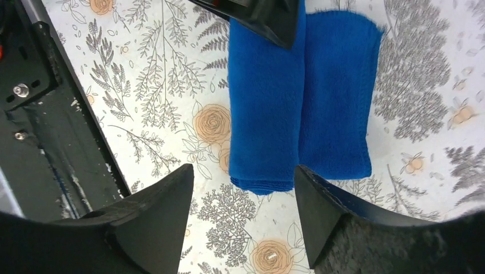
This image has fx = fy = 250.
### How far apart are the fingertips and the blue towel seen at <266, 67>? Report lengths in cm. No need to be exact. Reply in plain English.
The distance separating the blue towel seen at <266, 67> from the fingertips is 9 cm.

